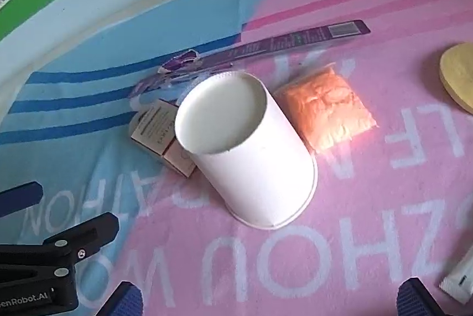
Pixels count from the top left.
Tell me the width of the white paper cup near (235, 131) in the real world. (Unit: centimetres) About 5.3 cm.
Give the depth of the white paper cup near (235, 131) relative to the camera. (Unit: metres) About 0.164 m.
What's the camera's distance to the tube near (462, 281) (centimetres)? About 17.5 cm.
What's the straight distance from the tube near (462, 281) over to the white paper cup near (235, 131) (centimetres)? About 15.7 cm.
